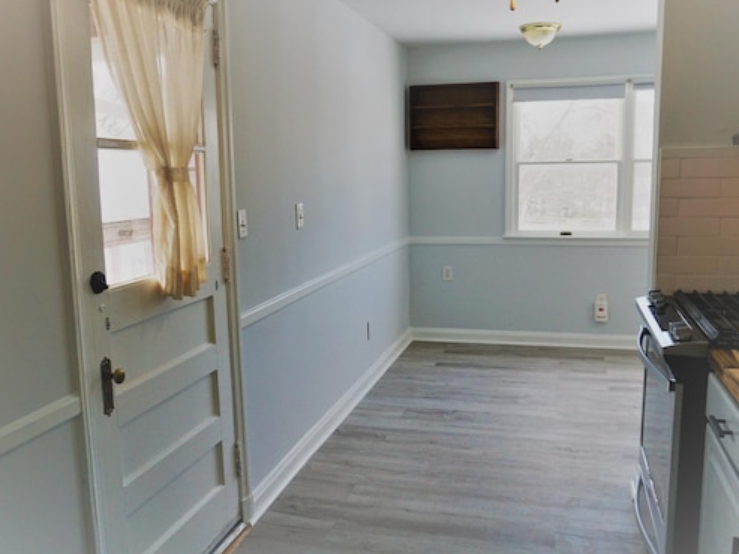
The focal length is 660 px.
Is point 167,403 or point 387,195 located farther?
point 387,195

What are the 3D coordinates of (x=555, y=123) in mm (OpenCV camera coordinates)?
(1504, -1243, 5363)

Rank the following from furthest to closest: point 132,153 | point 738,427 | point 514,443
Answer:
1. point 514,443
2. point 132,153
3. point 738,427

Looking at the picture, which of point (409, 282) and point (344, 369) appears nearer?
point (344, 369)

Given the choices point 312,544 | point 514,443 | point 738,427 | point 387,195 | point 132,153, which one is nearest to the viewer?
point 738,427

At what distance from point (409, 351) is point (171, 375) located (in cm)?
341

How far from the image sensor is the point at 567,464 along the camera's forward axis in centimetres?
333

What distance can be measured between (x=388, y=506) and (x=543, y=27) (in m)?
2.55

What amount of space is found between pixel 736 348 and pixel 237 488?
1.94 metres

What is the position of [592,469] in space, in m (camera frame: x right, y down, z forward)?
(1.10, 0.95, 3.27)

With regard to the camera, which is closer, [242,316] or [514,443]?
[242,316]

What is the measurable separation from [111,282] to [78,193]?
30 cm

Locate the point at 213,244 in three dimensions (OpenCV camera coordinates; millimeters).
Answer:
(-589, -122, 2508)

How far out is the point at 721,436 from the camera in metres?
1.82

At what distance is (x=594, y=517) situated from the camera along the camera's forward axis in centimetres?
283

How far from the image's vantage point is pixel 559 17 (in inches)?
172

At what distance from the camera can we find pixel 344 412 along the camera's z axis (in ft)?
13.2

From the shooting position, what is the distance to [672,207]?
270 cm

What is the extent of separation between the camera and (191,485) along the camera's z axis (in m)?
2.43

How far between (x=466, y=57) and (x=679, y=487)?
163 inches

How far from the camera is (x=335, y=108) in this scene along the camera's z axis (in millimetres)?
3832

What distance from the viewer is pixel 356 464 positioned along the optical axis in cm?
338

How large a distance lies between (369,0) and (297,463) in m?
2.61
